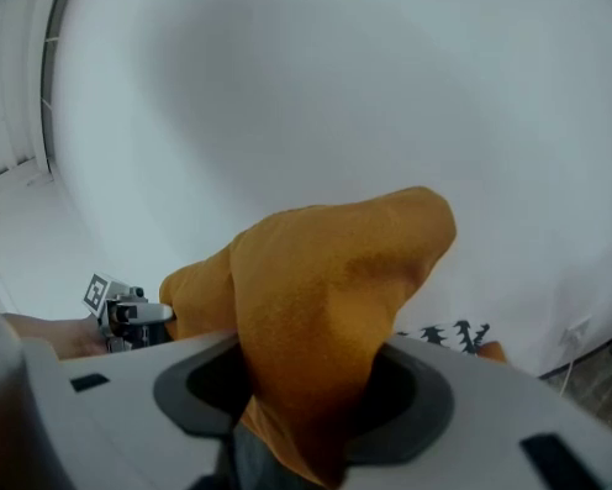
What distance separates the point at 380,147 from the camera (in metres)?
0.206

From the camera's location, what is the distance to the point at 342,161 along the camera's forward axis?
22.9cm

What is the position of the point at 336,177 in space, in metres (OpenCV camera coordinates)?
(0.041, -0.092, 0.243)

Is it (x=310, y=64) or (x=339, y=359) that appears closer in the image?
(x=339, y=359)

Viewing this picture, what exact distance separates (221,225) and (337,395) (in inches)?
14.41

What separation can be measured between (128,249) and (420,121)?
1.094 metres

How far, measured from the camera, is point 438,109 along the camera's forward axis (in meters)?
0.158

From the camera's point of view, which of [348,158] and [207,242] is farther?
[207,242]

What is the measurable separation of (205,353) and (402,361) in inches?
3.35

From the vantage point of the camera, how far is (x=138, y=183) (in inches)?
16.18

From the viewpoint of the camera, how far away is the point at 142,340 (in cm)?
23.4

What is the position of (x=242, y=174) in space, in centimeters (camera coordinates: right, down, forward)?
(-10.6, -11.7, 28.8)

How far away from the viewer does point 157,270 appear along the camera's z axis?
2.051ft

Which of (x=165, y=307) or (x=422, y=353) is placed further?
(x=165, y=307)

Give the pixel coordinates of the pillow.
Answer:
(339, 283)

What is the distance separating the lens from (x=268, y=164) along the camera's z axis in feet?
0.869

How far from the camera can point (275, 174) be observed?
0.269m

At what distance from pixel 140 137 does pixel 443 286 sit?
2.346 feet
